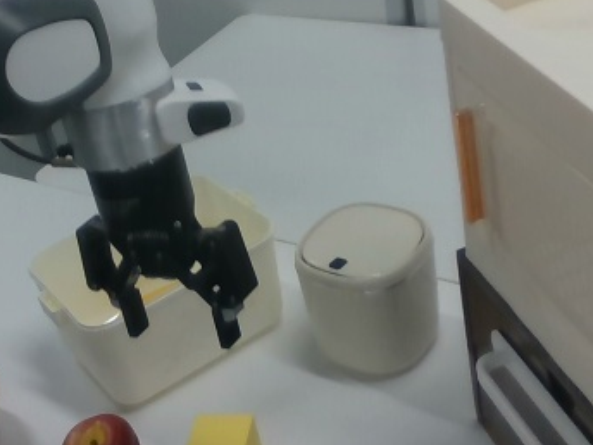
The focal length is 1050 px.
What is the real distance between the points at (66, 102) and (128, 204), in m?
0.112
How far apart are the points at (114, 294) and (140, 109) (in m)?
0.186
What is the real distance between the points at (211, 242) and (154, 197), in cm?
5.3
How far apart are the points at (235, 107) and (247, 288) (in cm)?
13.8
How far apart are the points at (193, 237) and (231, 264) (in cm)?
3.6
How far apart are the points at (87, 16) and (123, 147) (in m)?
0.105
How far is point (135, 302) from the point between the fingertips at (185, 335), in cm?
5.1
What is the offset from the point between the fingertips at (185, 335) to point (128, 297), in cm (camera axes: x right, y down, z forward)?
-4.7, -3.0, 0.6
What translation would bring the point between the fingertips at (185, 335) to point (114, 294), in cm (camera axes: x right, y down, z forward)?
-5.8, -3.4, 0.0
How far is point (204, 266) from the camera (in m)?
0.817
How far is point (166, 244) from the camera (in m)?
0.796
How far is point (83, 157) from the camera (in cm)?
75.3
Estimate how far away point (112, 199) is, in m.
0.766
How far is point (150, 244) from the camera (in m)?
0.805
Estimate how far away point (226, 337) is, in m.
0.814
